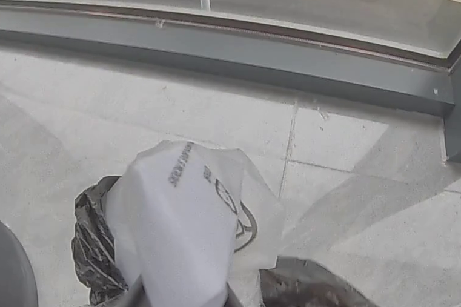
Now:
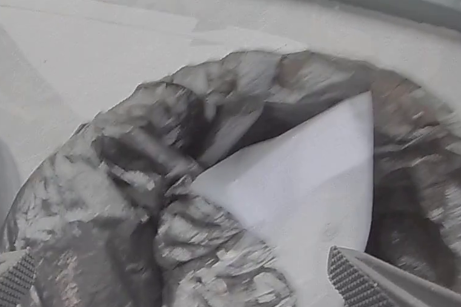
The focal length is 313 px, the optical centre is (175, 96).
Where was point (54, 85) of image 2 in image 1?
[58, 180]
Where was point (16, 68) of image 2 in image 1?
[21, 160]
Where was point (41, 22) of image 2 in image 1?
[42, 113]
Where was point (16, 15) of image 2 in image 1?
[18, 103]
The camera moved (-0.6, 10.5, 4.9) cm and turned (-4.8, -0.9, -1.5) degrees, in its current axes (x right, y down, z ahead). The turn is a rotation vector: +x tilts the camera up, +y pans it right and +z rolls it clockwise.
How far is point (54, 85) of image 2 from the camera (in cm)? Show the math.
Same point in image 1: (58, 180)
Lens distortion: too large to triangulate
Depth ≈ 43.6 cm
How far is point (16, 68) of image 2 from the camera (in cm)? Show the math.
Same point in image 1: (21, 160)
Lens distortion: too large to triangulate
Depth ≈ 46.3 cm
